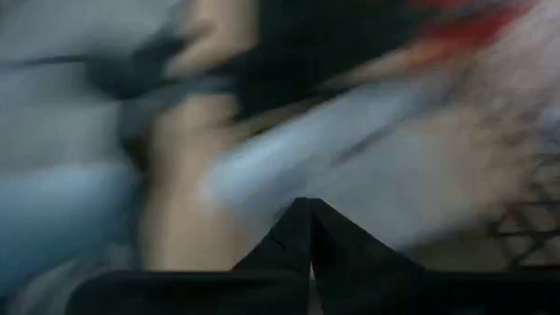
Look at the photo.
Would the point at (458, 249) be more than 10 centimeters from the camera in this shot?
Yes
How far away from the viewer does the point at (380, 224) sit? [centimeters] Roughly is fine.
20 centimeters
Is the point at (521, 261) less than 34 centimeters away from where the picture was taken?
Yes
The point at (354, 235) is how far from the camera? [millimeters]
74 millimeters
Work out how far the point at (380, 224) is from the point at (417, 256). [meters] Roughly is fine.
0.03 meters
